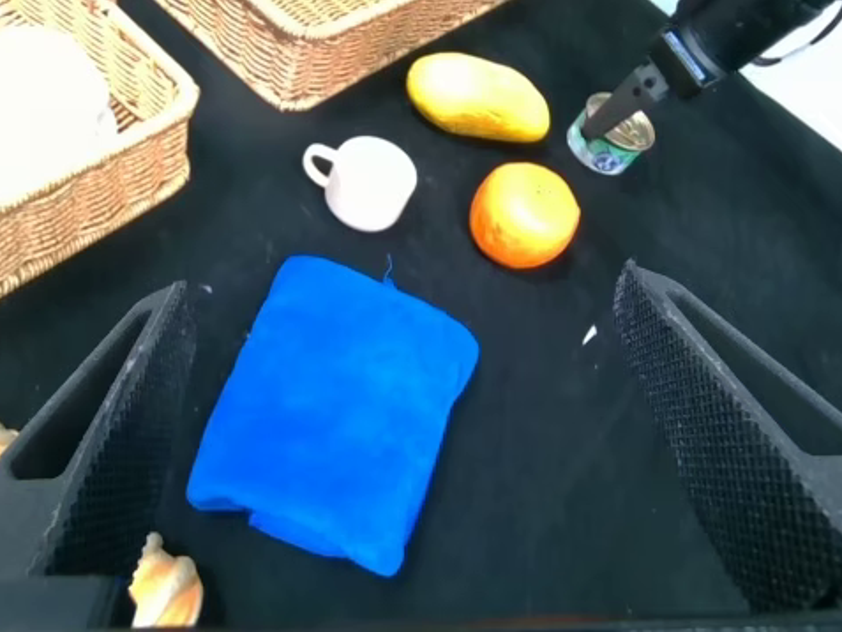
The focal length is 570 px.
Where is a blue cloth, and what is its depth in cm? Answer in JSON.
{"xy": [355, 364], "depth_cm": 30.3}
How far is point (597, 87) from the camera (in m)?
0.570
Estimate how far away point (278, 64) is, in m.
0.401
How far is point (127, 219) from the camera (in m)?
0.342
